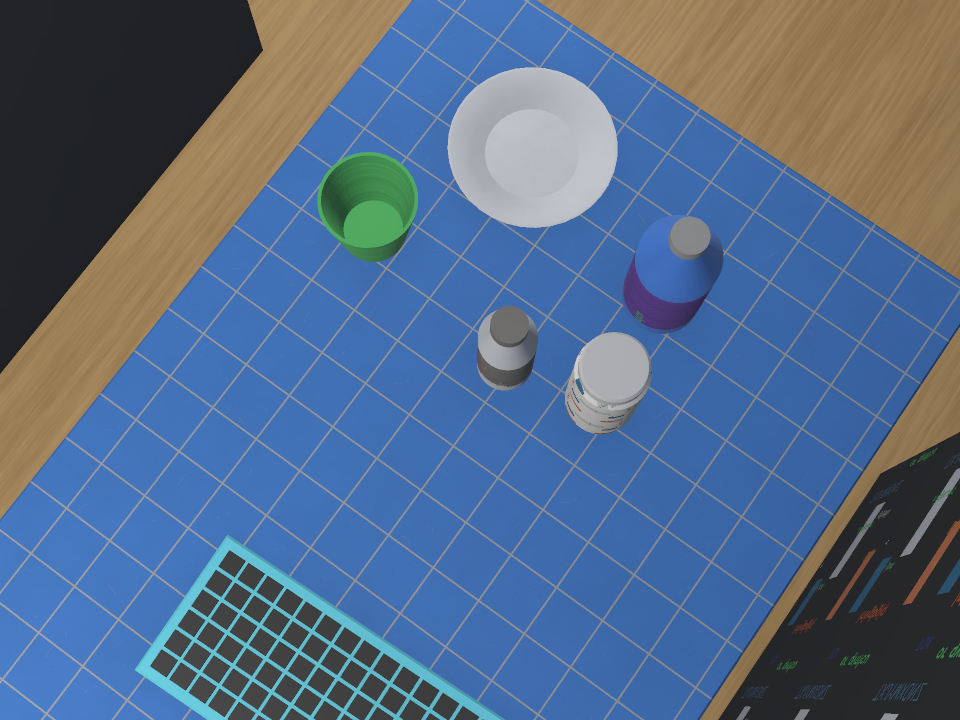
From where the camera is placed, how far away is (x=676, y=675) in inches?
46.97

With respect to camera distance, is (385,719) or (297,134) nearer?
(385,719)

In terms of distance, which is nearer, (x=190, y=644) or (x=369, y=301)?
(x=190, y=644)

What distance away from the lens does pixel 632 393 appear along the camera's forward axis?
1.11 metres

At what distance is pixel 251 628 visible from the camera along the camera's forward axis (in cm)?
118.1

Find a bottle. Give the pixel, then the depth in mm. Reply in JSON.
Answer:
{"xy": [506, 348], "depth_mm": 1134}

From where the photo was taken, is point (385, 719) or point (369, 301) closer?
point (385, 719)

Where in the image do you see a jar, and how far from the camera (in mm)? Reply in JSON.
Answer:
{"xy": [608, 382], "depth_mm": 1111}

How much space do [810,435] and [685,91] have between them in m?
0.91

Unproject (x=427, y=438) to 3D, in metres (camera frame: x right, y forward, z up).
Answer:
(-0.044, 1.234, -0.066)

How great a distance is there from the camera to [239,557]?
46.99 inches

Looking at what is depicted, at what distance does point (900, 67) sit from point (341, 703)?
4.309ft

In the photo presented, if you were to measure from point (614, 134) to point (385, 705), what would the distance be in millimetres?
523

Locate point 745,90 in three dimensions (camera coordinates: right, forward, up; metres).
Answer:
(0.370, 2.034, 0.376)

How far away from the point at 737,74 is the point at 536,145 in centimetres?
83.8

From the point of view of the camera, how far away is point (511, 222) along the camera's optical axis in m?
1.26

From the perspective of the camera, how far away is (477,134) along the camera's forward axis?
1286 mm

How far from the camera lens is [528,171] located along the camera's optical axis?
1284 mm

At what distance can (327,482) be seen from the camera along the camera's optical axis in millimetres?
1225
